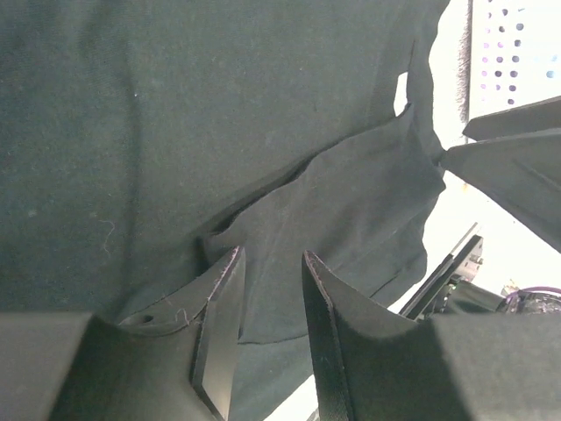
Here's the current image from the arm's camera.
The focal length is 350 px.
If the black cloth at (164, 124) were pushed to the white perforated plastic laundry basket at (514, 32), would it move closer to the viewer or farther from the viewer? farther
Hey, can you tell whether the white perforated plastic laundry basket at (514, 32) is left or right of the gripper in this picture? right
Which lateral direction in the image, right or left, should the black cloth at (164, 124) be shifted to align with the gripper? right
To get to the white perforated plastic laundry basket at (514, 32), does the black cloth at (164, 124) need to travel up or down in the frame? up
